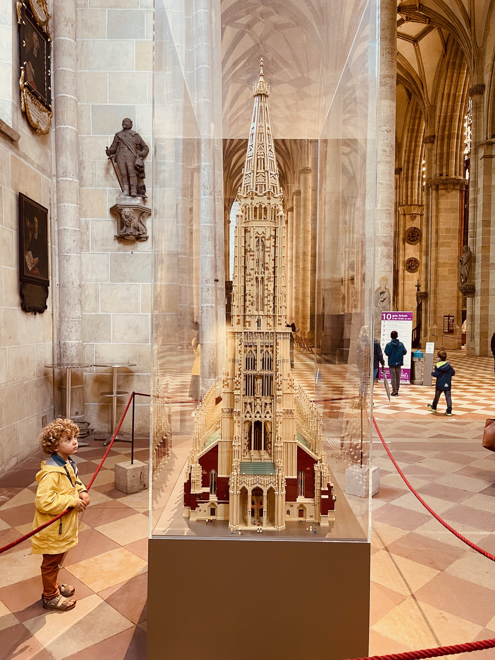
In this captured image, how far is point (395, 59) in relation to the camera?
595 inches

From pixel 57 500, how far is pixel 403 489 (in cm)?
411

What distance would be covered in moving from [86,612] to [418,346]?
3042cm

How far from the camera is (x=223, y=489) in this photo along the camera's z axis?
8.98 feet

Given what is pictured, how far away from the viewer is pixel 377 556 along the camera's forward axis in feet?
13.4

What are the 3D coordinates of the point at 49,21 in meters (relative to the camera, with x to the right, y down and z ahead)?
(-3.14, -4.90, 7.38)

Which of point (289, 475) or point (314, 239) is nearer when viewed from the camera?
point (289, 475)

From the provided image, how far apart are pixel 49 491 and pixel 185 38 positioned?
326cm

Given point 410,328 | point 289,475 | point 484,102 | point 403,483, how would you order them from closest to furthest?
1. point 289,475
2. point 403,483
3. point 410,328
4. point 484,102

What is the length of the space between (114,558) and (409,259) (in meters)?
36.6

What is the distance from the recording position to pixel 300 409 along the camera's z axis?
11.1 ft

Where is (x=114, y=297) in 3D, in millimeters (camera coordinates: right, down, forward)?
(-2259, -546, 7871)

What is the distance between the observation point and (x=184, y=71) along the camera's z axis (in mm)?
3361

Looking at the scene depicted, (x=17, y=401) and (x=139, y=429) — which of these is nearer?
(x=17, y=401)

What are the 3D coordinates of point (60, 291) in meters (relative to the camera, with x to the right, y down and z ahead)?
(-3.08, -0.64, 7.66)

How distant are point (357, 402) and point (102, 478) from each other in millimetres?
4125

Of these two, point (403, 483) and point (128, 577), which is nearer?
point (128, 577)

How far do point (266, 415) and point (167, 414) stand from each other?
738mm

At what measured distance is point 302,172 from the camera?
339 centimetres

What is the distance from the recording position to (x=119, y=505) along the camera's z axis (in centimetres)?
512

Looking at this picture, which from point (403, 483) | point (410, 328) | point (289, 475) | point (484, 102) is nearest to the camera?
point (289, 475)

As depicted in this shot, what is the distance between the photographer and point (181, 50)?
3.29m

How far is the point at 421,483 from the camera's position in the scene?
5734 mm
